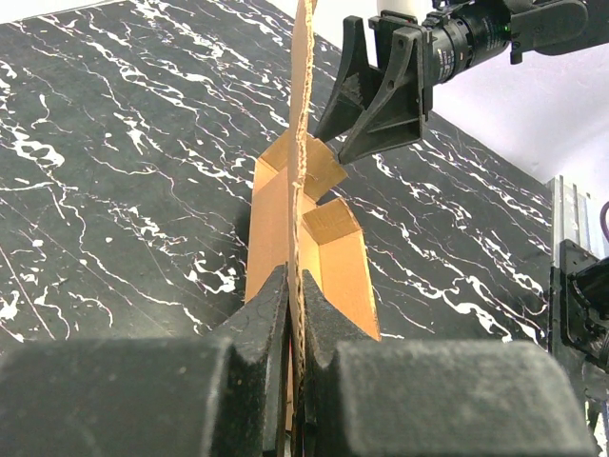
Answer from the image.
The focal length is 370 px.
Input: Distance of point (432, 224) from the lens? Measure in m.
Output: 0.468
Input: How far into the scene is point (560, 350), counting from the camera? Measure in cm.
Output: 41.7
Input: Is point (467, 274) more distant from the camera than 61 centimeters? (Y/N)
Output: N
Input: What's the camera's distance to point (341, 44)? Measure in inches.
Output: 27.7
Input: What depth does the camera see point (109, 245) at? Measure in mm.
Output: 300
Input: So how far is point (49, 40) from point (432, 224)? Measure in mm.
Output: 501
